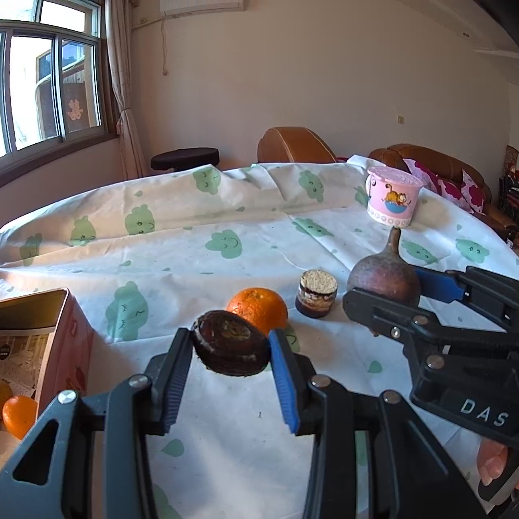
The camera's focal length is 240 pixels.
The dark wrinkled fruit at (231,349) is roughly 1.6 in across.
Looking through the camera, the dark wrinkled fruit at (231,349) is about 4.2 in away.
